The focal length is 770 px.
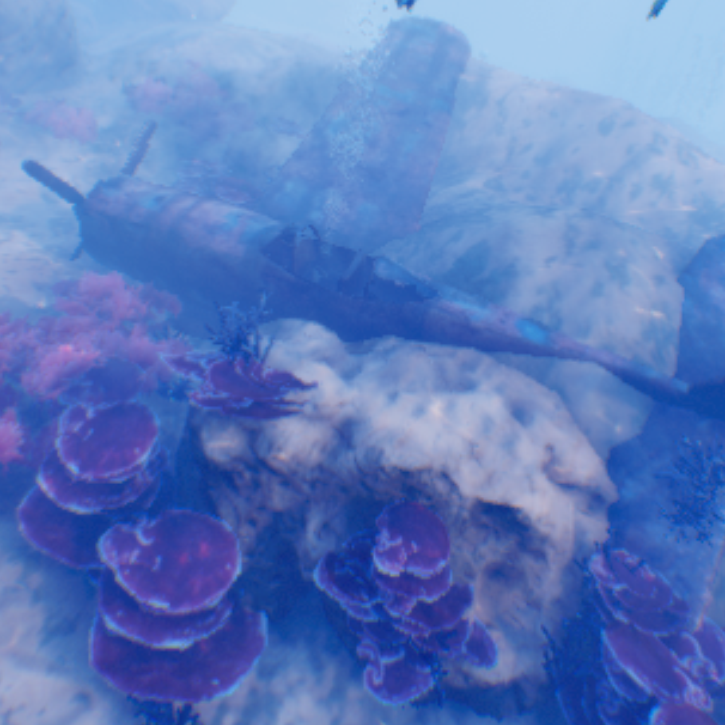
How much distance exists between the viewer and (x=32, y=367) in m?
8.90

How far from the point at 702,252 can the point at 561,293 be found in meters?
2.15

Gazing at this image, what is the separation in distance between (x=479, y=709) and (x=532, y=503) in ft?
5.96

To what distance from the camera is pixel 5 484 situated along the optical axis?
815 cm

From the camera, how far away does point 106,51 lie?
2076 centimetres

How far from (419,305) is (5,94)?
1165 centimetres

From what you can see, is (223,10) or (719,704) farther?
(223,10)

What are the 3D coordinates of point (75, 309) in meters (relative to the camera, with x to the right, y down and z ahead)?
(-3.79, -0.80, 10.52)

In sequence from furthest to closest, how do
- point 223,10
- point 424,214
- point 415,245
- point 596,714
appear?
1. point 223,10
2. point 424,214
3. point 415,245
4. point 596,714

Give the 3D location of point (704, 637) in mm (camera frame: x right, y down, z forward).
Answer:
(3187, 2456, 7455)

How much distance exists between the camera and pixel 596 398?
8.67 meters

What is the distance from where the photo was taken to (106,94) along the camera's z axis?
59.9 feet

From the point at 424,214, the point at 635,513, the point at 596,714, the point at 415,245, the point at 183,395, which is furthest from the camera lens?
the point at 424,214

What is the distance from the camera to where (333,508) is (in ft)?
24.3

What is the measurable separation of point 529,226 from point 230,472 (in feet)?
16.6

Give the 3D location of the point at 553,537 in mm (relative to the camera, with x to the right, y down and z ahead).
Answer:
(1820, 1559, 7485)

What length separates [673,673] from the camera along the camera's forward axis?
674 cm

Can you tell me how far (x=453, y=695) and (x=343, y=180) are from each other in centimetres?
776

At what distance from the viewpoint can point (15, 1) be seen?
50.7ft

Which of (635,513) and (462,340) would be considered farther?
(462,340)

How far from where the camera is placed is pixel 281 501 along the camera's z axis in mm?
7554

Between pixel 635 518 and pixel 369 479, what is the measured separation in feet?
9.59
